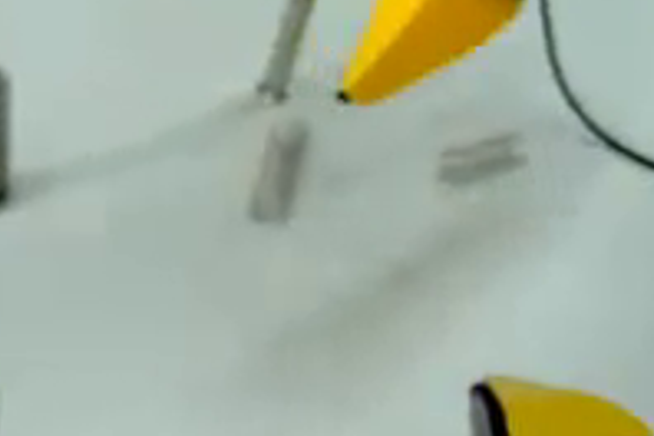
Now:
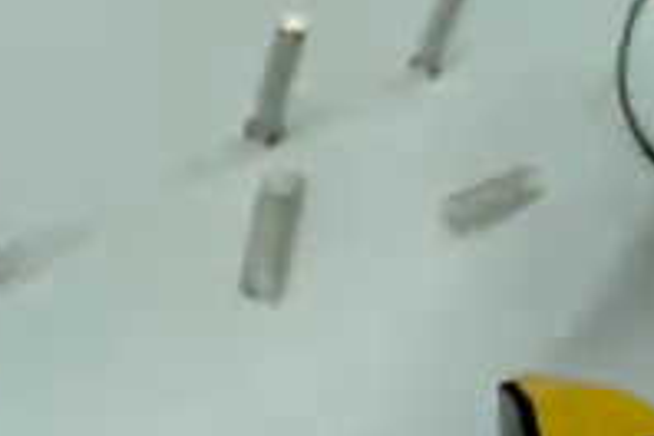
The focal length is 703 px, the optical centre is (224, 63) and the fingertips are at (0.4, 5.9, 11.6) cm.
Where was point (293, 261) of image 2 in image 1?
[297, 205]
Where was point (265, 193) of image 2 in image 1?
[273, 141]
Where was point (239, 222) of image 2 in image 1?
[249, 167]
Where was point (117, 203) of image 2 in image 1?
[140, 140]
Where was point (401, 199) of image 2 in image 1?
[399, 152]
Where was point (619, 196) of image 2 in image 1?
[597, 166]
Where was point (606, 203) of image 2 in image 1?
[586, 171]
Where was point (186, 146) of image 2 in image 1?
[203, 96]
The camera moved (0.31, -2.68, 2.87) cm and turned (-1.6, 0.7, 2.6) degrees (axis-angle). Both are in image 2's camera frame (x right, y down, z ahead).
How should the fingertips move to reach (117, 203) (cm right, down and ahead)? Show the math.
Same point in image 1: (140, 140)
Lens distortion: small
Corrected for the turn = (140, 140) rotated by (1.6, -0.7, -2.6) degrees = (135, 124)
Parallax in y = 124 − 203 = -79 px
Pixels from centre = 124 − 63 = 61 px
Depth = (focal length × move down − pixels from centre × move ahead) ÷ parallax = (703 × (-2.68) − 61 × 2.87) ÷ (-79) = (-1884.04 − 175.07) ÷ (-79) = -2059.11 ÷ (-79) = 26.1 cm
Right of the camera ≈ -4.1 cm
Down from the camera ≈ 5.3 cm
Offset = (right, down, depth) − fingertips = (-4.1, 5.3, 26.1) − (0.4, 5.9, 11.6) = (-4.5, -0.6, 14.5) cm
Is that point where the fingertips would close? no
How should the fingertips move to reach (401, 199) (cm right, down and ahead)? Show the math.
Same point in image 1: (399, 152)
Lens distortion: small
Corrected for the turn = (399, 152) rotated by (1.6, -0.7, -2.6) degrees = (393, 124)
Parallax in y = 124 − 199 = -75 px
Pixels from centre = 124 − 63 = 61 px
Depth = (focal length × move down − pixels from centre × move ahead) ÷ parallax = (703 × (-2.68) − 61 × 2.87) ÷ (-75) = (-1884.04 − 175.07) ÷ (-75) = -2059.11 ÷ (-75) = 27.5 cm
Right of the camera ≈ 7.2 cm
Down from the camera ≈ 5.5 cm
Offset = (right, down, depth) − fingertips = (7.2, 5.5, 27.5) − (0.4, 5.9, 11.6) = (6.8, -0.4, 15.9) cm
Is that point where the fingertips would close? no
